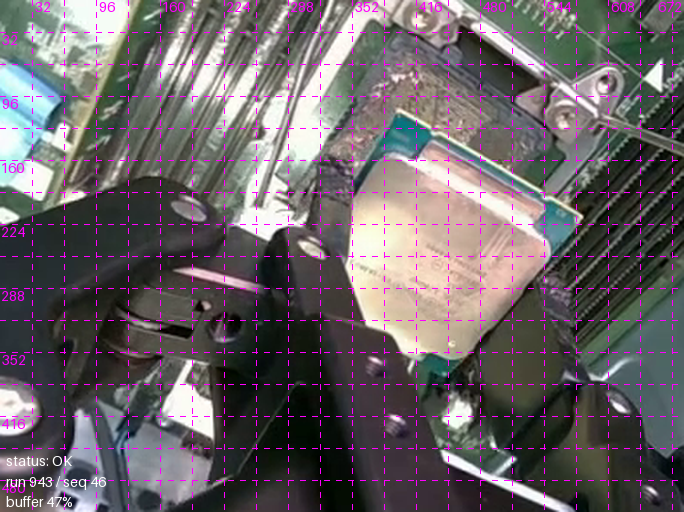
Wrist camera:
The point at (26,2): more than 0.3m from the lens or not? no
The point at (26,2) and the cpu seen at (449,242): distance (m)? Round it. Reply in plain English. Straight-line distance, the point at (26,2) to the cpu seen at (449,242): 0.13m.
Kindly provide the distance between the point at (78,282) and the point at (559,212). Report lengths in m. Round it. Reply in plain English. The point at (78,282) and the point at (559,212) sit about 0.10m from each other.
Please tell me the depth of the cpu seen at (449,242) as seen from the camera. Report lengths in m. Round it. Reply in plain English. The camera is separated from the cpu seen at (449,242) by 0.14m.
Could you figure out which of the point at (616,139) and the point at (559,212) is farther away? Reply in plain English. Comparing how far the point at (616,139) and the point at (559,212) are from the camera, the farther is the point at (616,139).
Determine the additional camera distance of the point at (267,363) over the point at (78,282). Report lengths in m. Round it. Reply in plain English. From the camera, the point at (267,363) is more distant than the point at (78,282) by 0.03m.
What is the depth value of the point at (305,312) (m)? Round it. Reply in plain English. The distance from the camera to the point at (305,312) is 0.09m.
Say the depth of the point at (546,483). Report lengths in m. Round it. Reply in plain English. Measured from the camera, the point at (546,483) is 0.11m away.
